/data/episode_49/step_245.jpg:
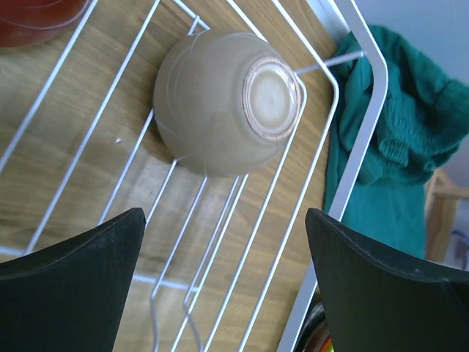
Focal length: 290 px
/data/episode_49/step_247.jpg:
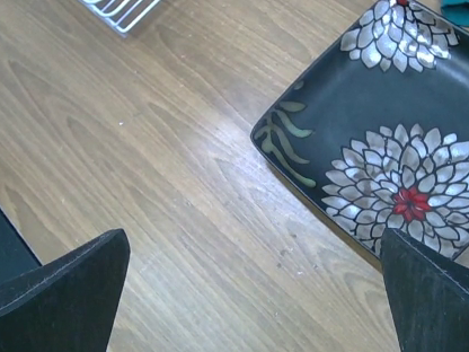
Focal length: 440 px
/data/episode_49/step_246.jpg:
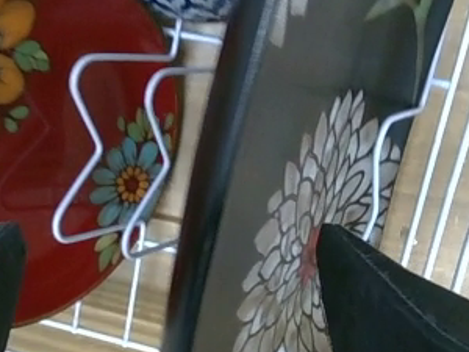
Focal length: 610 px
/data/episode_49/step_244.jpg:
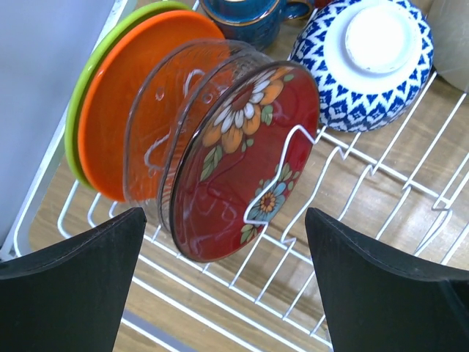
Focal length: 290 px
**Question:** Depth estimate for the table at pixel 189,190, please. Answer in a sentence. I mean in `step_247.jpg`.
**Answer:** The image puts the table at pixel 189,190 at a depth of 40.9 cm.

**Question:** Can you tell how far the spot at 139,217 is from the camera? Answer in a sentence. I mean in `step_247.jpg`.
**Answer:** Looking through the camera, the spot at 139,217 is about 41.5 cm away.

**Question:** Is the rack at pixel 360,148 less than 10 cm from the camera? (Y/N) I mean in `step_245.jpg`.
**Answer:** N

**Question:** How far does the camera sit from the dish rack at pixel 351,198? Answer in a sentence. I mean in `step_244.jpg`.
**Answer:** In camera coordinates, the dish rack at pixel 351,198 has a depth of 28.5 cm.

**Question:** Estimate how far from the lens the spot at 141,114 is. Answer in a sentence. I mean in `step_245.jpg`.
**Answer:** The spot at 141,114 lies at roughly 21.7 cm from the camera.

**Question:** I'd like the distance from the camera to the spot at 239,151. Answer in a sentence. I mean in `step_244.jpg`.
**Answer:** The spot at 239,151 is at a depth of 20.1 cm.

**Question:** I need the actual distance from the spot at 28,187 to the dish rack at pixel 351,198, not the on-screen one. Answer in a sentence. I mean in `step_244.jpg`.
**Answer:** The segment joining the spot at 28,187 and the dish rack at pixel 351,198 has a length of 36.4 cm.

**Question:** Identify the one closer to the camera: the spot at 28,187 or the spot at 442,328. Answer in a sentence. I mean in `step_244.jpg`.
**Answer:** Comparing the spot at 28,187 with the spot at 442,328, the nearer to the camera is the spot at 442,328.

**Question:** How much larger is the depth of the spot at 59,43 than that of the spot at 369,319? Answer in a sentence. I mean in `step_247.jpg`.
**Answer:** Subtracting the depth of the spot at 369,319 from that of the spot at 59,43 gives 18.8 cm.

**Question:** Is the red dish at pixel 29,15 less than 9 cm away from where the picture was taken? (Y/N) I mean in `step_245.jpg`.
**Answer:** N

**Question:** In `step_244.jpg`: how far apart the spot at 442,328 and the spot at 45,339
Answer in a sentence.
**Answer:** The direct distance between the spot at 442,328 and the spot at 45,339 works out to 9.4 cm.

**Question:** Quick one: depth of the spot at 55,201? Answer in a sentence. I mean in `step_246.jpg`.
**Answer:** Seen from the camera, the spot at 55,201 lies at a depth of 27.3 cm.

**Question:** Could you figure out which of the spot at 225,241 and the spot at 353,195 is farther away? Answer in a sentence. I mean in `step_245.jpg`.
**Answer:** From the camera's viewpoint, the farther of the spot at 225,241 and the spot at 353,195 is the spot at 353,195.

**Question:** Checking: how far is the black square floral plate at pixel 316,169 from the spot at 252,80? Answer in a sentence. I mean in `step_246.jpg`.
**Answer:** The estimated distance from the spot at 252,80 to the black square floral plate at pixel 316,169 is 6.6 cm.

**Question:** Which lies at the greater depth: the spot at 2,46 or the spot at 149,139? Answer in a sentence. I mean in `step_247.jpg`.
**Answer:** Comparing the spot at 149,139 and the spot at 2,46, the more distant object is the spot at 2,46.

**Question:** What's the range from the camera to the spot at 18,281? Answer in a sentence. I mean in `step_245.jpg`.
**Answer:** The spot at 18,281 is at a depth of 6.5 cm.

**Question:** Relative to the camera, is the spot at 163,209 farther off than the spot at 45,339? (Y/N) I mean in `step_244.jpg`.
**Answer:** Y

